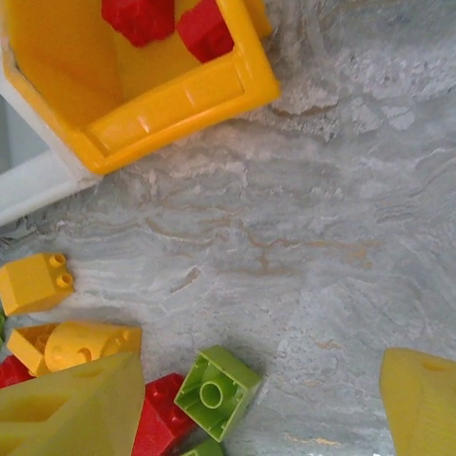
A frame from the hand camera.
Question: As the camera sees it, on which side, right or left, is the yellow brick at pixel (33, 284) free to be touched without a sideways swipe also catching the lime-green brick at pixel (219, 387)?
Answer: left

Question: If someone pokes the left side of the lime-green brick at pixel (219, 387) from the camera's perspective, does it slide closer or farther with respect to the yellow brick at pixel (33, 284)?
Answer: farther

